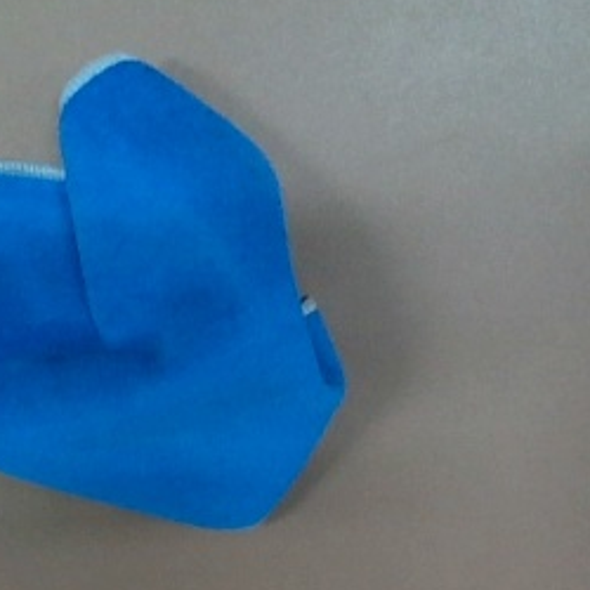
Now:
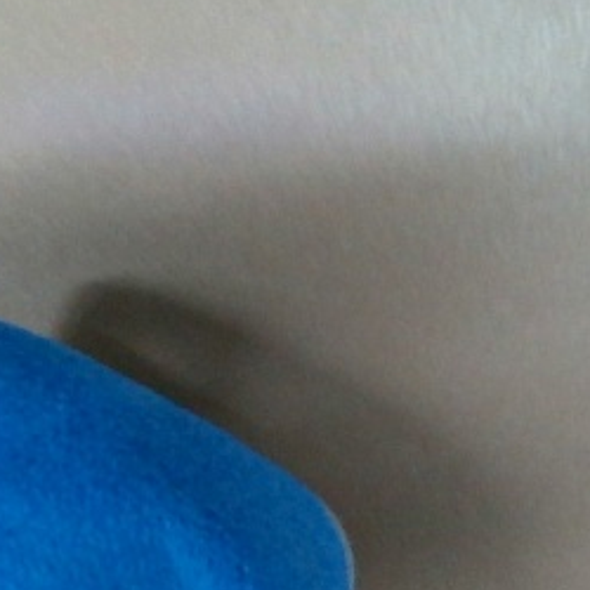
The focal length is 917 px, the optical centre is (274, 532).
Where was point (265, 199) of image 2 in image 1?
[296, 35]
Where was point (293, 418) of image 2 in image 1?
[297, 130]
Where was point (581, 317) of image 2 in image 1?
[411, 96]
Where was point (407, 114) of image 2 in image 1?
[352, 8]
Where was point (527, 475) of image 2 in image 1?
[387, 163]
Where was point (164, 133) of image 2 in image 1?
[260, 4]
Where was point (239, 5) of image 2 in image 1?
out of view
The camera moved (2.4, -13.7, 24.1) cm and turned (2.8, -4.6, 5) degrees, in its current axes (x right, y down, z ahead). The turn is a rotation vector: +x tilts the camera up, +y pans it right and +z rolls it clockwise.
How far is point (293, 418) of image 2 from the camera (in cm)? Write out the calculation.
Same point in image 1: (297, 130)
Lens distortion: small
Corrected for the turn = (297, 130) rotated by (-2.8, 4.6, -5) degrees = (337, 177)
Parallax in y = 177 − 418 = -241 px
Pixels from centre = 177 − 532 = -355 px
Depth = (focal length × move down − pixels from centre × move ahead) / parallax = (917 × (-13.7) − (-355) × 24.1) / (-241) = (-12562.9 − (-8555.5)) / (-241) = -4007.4 / (-241) = 16.6 cm
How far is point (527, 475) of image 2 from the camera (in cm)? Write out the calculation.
Same point in image 1: (387, 163)
Lens distortion: small
Corrected for the turn = (387, 163) rotated by (-2.8, 4.6, -5) degrees = (429, 199)
Parallax in y = 199 − 475 = -276 px
Pixels from centre = 199 − 532 = -333 px
Depth = (focal length × move down − pixels from centre × move ahead) / parallax = (917 × (-13.7) − (-333) × 24.1) / (-276) = (-12562.9 − (-8025.3)) / (-276) = -4537.6 / (-276) = 16.4 cm
